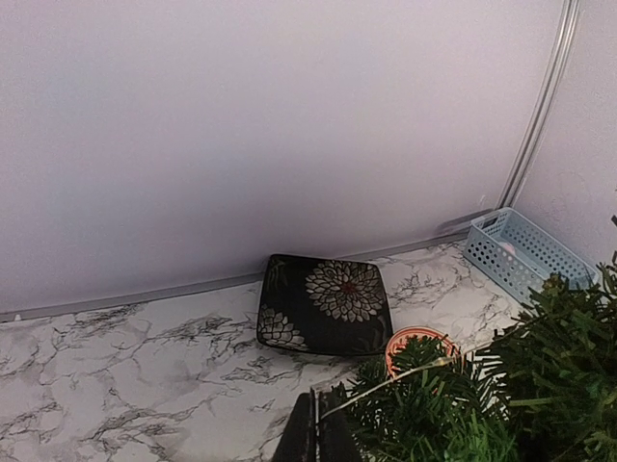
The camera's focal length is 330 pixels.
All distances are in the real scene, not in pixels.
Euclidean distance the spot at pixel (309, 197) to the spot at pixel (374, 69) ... 225 millimetres
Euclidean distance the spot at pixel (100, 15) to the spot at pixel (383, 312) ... 550 millimetres
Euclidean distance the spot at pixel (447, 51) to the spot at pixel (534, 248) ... 522 millimetres
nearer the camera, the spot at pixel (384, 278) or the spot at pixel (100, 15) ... The spot at pixel (100, 15)
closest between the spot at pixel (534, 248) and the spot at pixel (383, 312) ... The spot at pixel (383, 312)
